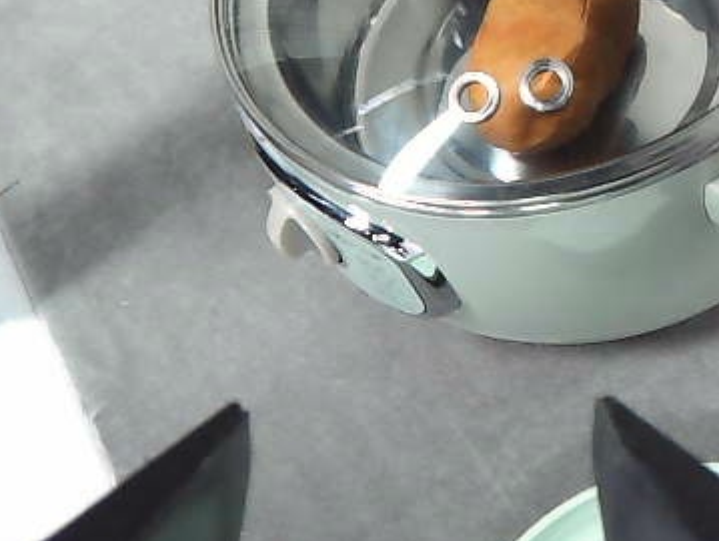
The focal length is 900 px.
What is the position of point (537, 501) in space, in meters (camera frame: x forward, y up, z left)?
(0.364, -0.092, -0.071)

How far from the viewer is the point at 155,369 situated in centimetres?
45.5

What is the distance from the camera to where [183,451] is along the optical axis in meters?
0.111

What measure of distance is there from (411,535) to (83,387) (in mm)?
188

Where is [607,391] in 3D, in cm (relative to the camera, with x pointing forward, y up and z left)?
(37.1, -5.0, -10.2)

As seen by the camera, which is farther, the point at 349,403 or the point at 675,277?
the point at 349,403

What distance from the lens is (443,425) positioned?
1.281 ft

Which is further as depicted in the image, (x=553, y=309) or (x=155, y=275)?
(x=155, y=275)

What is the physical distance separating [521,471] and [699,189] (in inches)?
6.10

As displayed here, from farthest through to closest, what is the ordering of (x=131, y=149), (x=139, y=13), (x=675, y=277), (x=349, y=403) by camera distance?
1. (x=139, y=13)
2. (x=131, y=149)
3. (x=349, y=403)
4. (x=675, y=277)

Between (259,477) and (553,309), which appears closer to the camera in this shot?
(553,309)

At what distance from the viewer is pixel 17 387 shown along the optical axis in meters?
0.479

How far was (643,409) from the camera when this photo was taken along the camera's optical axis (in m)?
0.362

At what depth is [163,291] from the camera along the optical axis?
1.549ft

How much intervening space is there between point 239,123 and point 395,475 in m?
0.217

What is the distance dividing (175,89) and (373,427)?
0.243 metres

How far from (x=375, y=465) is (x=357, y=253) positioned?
0.113 meters

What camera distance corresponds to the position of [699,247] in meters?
0.291

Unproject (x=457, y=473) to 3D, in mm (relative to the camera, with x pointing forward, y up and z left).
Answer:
(380, -84, -41)

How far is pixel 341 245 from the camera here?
330 mm

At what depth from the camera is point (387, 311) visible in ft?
1.384

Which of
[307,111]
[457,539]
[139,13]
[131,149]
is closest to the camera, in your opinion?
[307,111]

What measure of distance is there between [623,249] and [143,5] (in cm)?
39.3
